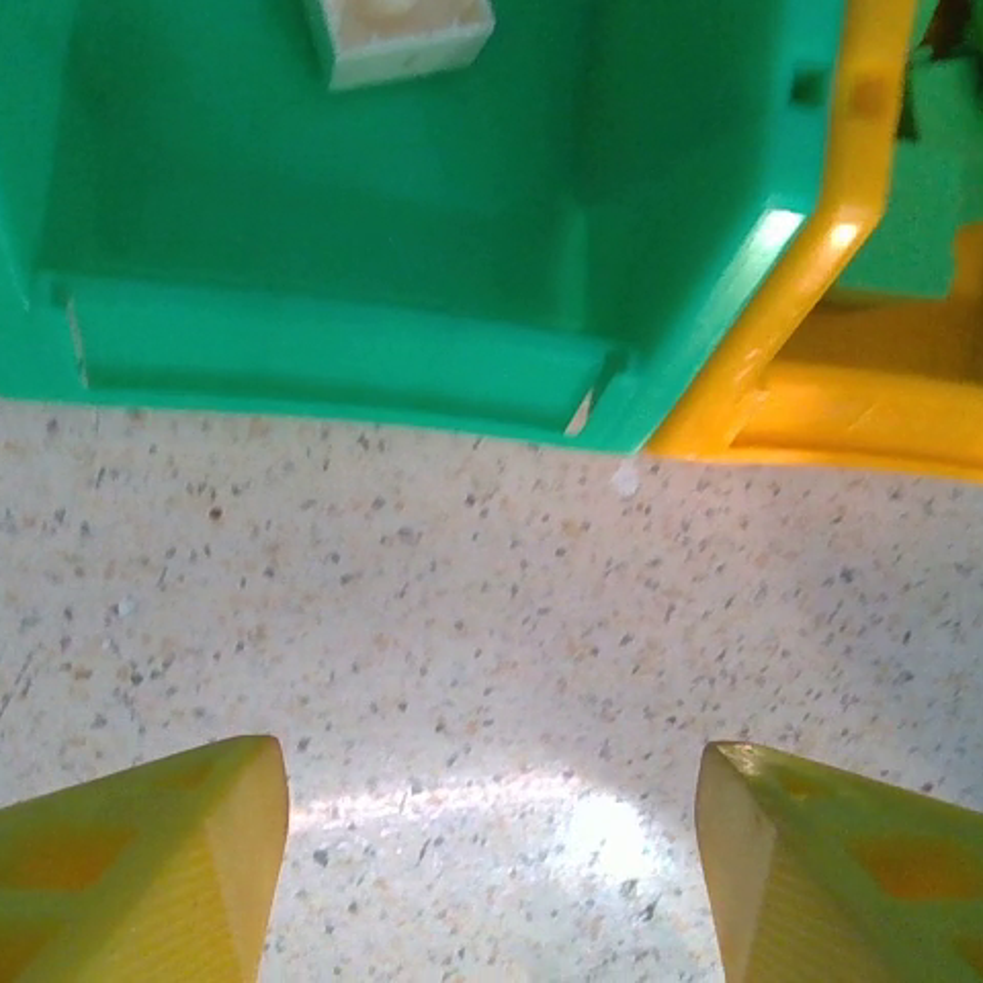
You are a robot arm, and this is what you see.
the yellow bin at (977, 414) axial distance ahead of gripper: 3.7 inches
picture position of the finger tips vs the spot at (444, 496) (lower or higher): lower
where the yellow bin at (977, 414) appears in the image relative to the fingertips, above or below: above
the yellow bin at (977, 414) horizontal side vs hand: right
